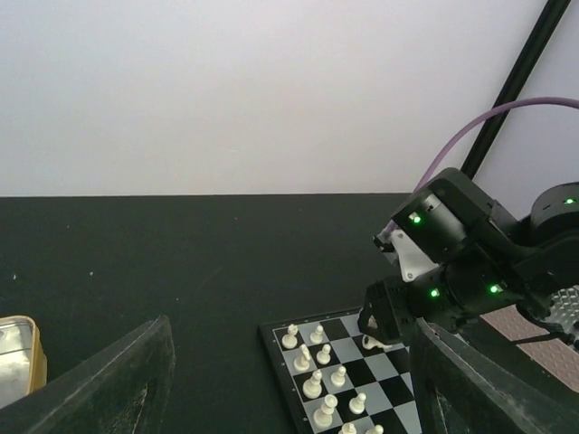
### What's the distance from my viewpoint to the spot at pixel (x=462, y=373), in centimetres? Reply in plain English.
The camera sees the spot at pixel (x=462, y=373) at a depth of 6.7 centimetres.

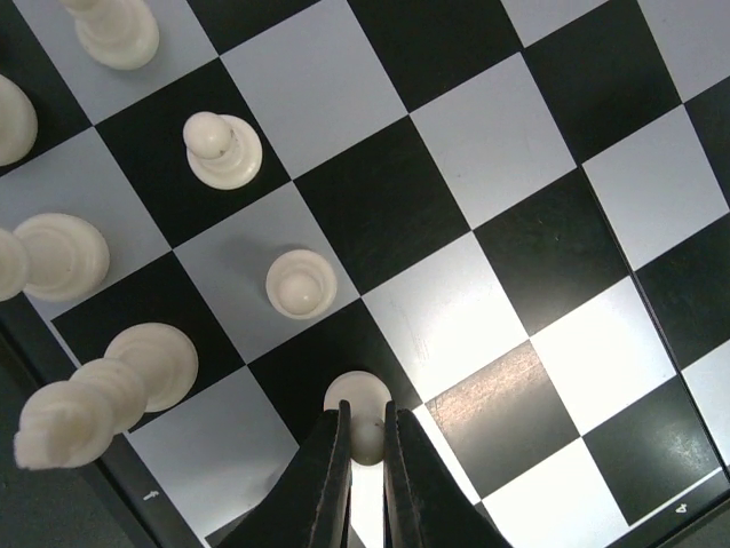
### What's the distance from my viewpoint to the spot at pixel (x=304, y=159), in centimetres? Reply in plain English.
The camera sees the spot at pixel (x=304, y=159) at a depth of 10.3 centimetres.

